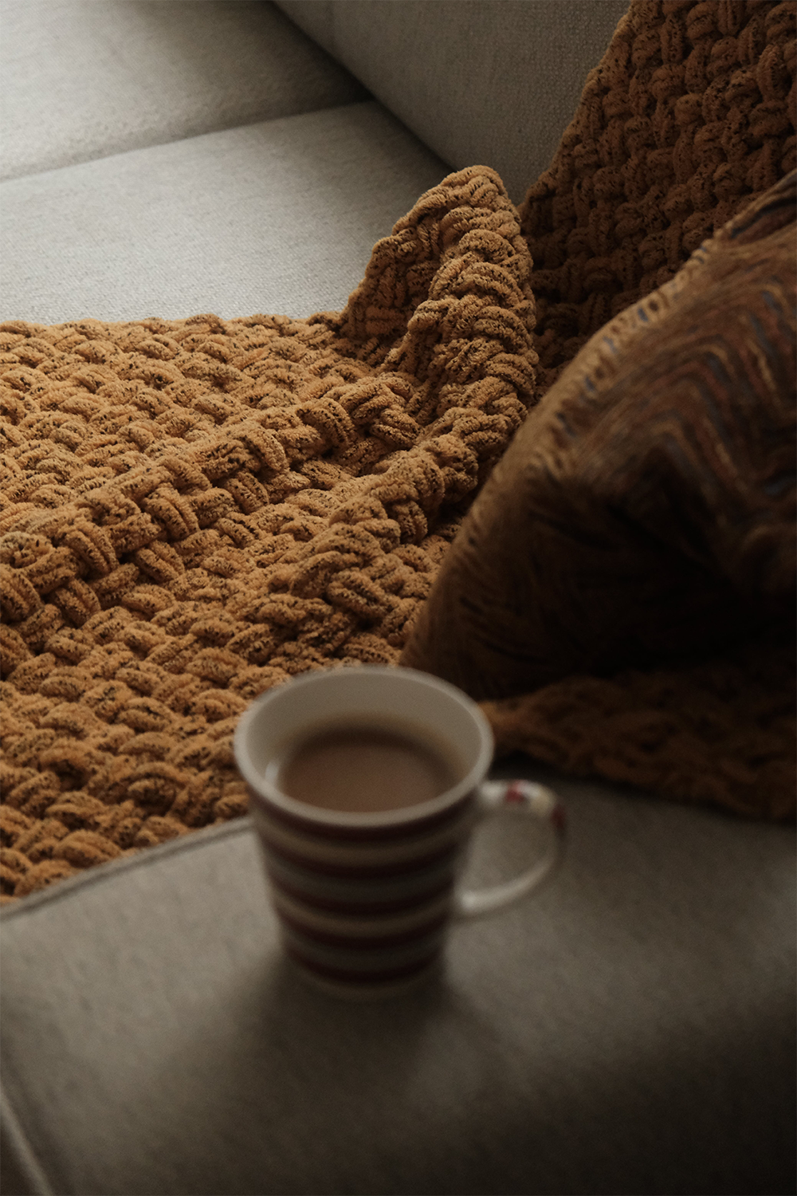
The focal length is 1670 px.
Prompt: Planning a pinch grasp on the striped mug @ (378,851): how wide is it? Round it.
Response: Roughly 0.11 m.

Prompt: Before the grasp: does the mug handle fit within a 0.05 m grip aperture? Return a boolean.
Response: True

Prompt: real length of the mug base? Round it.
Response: Roughly 0.05 m.

